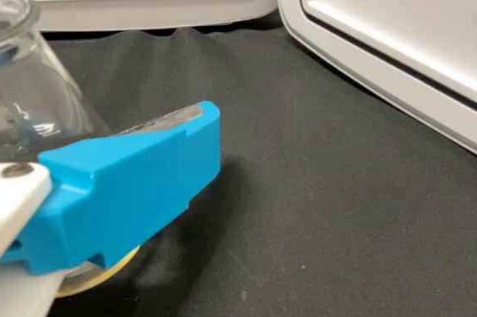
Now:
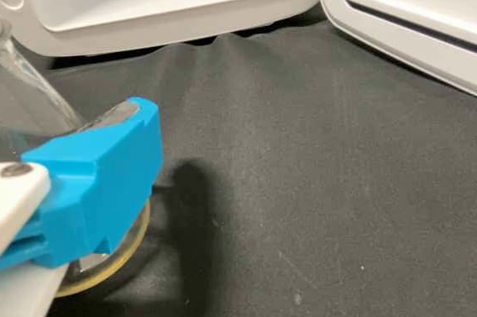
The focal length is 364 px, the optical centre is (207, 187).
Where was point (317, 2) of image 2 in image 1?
[276, 9]
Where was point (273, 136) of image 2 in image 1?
[228, 136]
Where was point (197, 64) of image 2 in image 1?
[155, 55]
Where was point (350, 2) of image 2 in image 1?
[306, 14]
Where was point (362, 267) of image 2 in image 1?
[303, 267]
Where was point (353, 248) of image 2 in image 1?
[296, 249]
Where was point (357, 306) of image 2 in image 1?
[297, 303]
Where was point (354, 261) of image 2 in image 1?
[296, 261]
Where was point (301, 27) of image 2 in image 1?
[259, 31]
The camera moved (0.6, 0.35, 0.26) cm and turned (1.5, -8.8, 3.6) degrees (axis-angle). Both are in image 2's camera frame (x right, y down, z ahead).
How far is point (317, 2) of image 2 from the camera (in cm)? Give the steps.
Match in image 1: (276, 9)
Lens distortion: small
With the camera's turn undone = (276, 9) rotated by (-1.5, 8.8, -3.6) degrees = (323, 8)
Disparity in x = 323 - 317 = 6 px, too small to triangulate
Depth ≈ 30.0 cm
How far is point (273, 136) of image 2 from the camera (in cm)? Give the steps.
Match in image 1: (228, 136)
Lens distortion: small
With the camera's turn undone = (228, 136) rotated by (-1.5, 8.8, -3.6) degrees = (282, 142)
Disparity in x = 282 - 273 = 9 px, too small to triangulate
Depth ≈ 22.4 cm
